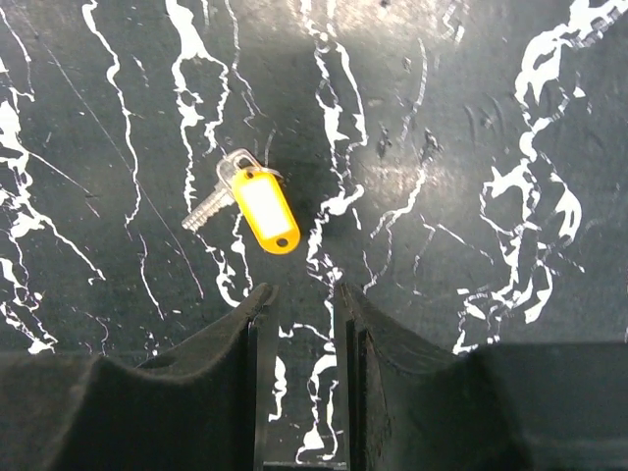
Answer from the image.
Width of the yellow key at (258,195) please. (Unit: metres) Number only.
0.022
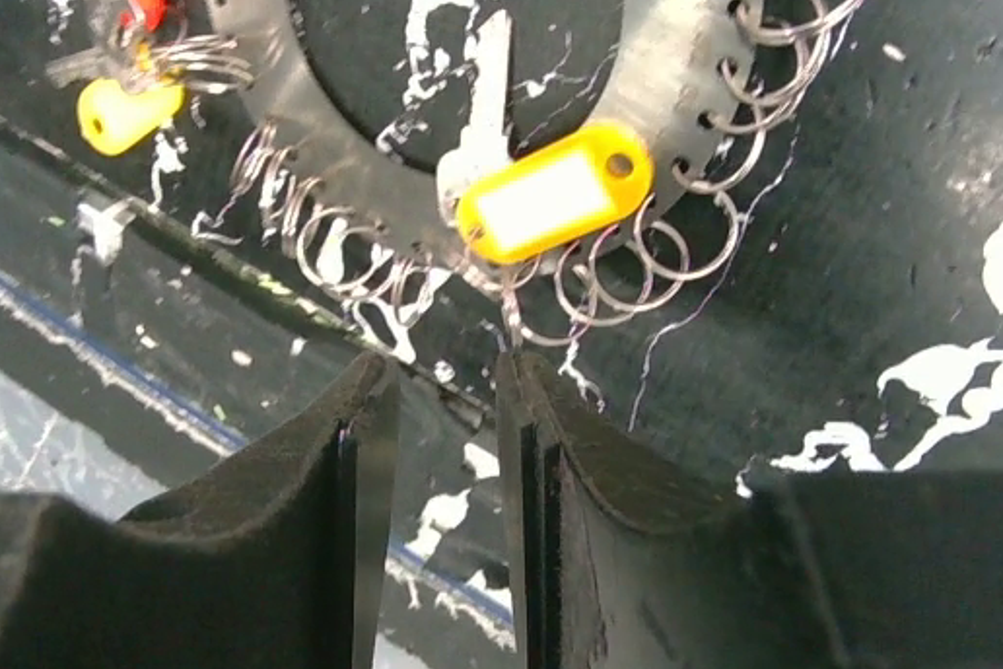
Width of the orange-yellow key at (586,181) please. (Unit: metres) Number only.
0.022
